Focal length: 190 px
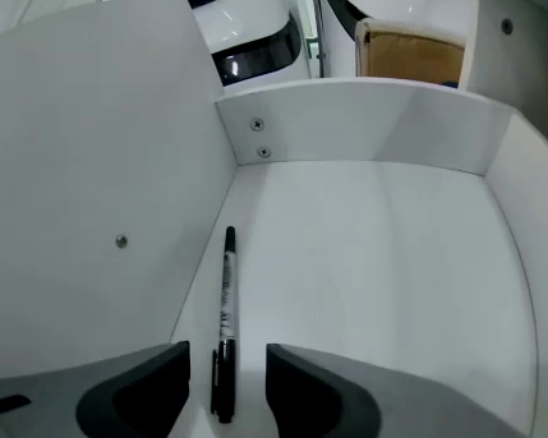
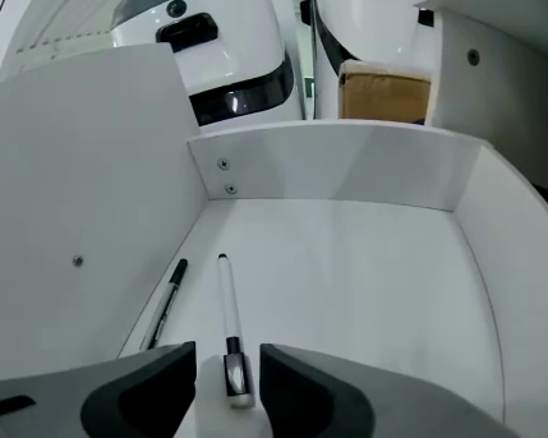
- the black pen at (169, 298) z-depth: 135 millimeters.
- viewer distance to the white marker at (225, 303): 133 millimeters.
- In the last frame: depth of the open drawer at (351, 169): 193 millimeters.
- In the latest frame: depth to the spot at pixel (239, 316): 127 millimeters.
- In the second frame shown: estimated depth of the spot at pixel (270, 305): 132 millimeters.
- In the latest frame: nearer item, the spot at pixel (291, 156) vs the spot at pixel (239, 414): The spot at pixel (239, 414).
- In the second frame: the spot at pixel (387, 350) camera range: 107 millimeters.
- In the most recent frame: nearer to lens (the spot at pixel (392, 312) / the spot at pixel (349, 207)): The spot at pixel (392, 312).
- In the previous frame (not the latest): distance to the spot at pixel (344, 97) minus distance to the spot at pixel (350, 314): 43 millimeters.
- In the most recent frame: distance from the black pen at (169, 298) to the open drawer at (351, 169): 208 millimeters.
